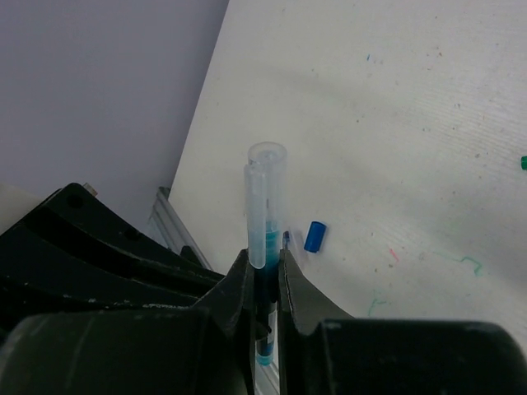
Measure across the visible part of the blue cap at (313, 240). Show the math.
Real size ≈ 3.2 cm
Opposite edges: (310, 251), (320, 222)
Size in the image = √((320 - 310)² + (251 - 222)²) = 31 px
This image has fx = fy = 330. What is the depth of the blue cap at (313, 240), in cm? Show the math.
Depth = focal length × real size / size in the image = 330 × 3.2 / 31 = 34.1 cm
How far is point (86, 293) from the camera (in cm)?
13.8
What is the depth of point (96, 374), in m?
0.031
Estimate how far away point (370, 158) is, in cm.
30.9
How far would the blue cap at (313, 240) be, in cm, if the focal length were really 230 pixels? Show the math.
Depth = focal length × real size / size in the image = 230 × 3.2 / 31 = 23.7 cm
